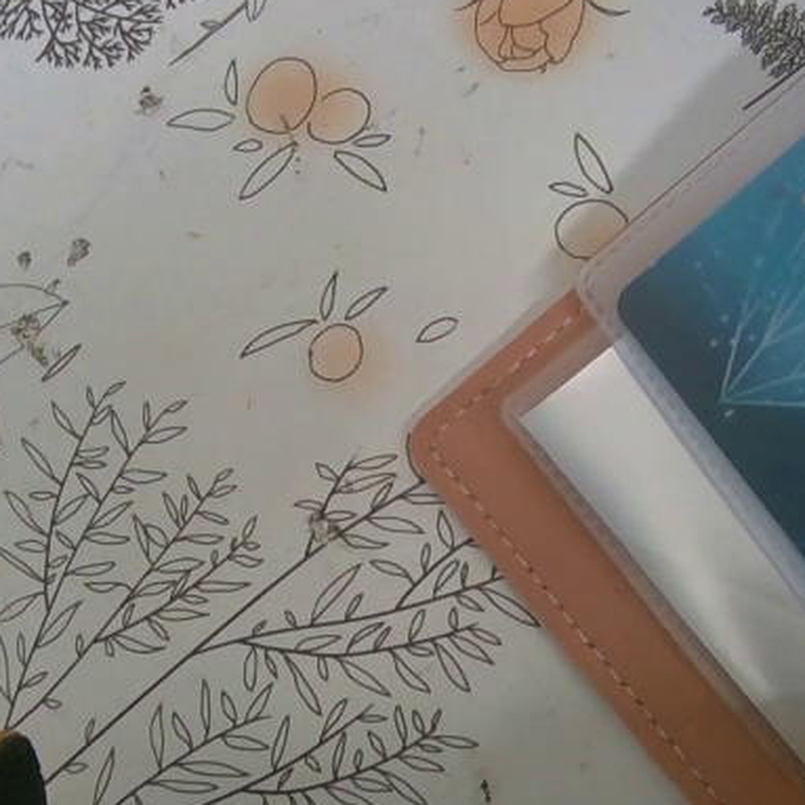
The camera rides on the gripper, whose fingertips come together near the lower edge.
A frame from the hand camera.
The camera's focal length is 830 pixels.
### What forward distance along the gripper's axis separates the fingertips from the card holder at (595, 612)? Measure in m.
approx. 0.017 meters

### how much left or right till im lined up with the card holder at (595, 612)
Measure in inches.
right 0.8 inches

